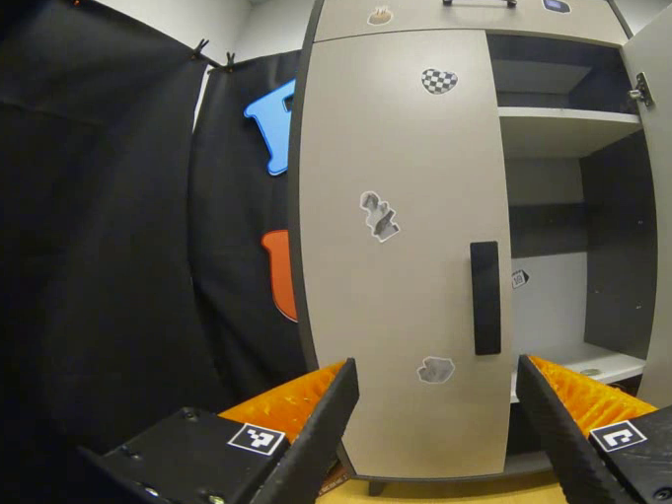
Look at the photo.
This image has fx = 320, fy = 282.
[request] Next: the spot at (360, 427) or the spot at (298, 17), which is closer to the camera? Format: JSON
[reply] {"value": "spot at (360, 427)"}
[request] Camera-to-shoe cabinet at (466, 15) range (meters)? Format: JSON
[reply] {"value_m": 0.30}
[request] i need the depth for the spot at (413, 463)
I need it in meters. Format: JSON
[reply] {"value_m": 0.38}
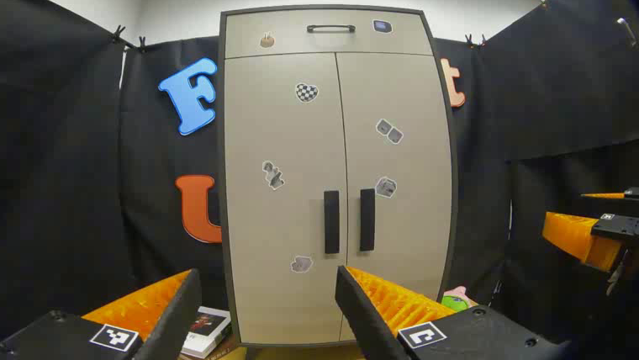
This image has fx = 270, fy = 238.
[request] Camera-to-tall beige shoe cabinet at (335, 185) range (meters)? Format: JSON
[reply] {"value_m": 0.53}
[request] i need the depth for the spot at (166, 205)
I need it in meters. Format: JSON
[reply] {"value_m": 0.91}
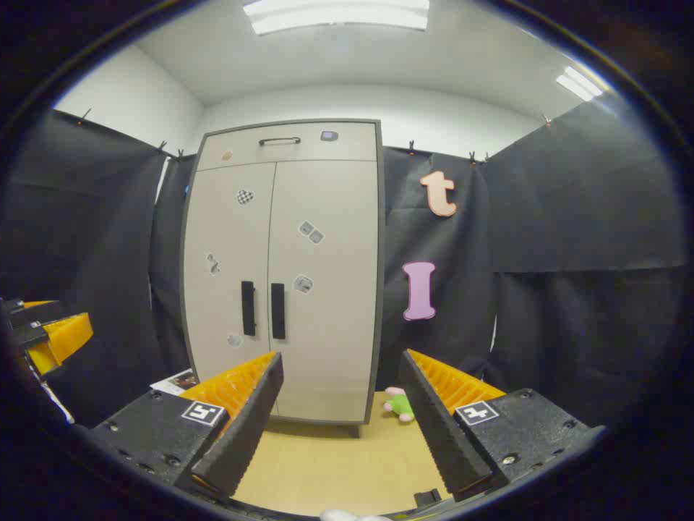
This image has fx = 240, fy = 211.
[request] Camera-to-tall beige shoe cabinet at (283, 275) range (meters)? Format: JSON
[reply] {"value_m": 0.52}
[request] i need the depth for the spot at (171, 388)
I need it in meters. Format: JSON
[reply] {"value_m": 0.53}
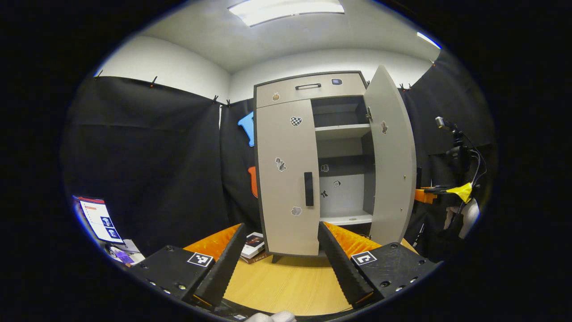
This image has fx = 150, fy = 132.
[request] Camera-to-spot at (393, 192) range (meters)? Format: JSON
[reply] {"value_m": 0.31}
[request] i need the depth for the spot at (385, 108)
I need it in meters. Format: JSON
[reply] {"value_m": 0.30}
